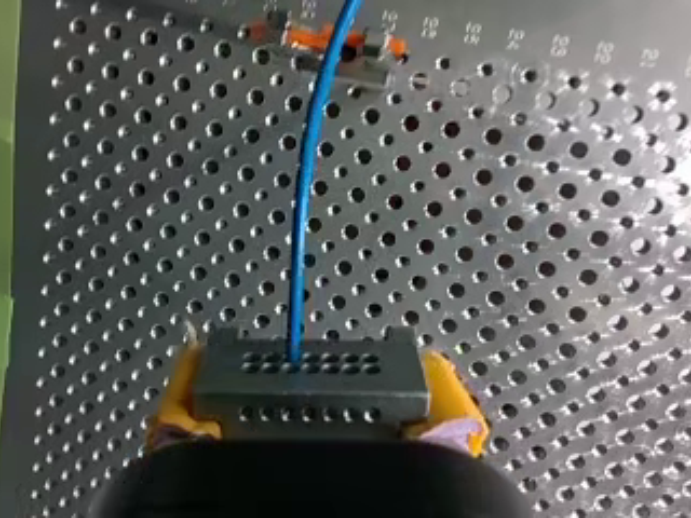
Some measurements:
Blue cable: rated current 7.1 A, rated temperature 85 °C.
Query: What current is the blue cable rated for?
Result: The blue cable is rated for 7.1 A.
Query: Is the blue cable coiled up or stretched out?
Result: Stretched out, with a slight curve
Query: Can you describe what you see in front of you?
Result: A metal surface covered in rows of round holes fills most of the view, and a blue cable runs down across it to a dark grey block with small holes. The block sits between yellow-orange pieces at the bottom of the view. Near the top there is a smaller orange and grey piece, with a strip of green along the left edge.
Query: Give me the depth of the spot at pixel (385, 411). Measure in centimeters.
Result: 11.3
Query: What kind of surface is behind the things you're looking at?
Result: A perforated metal panel
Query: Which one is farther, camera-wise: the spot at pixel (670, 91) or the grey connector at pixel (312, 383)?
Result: spot at pixel (670, 91)
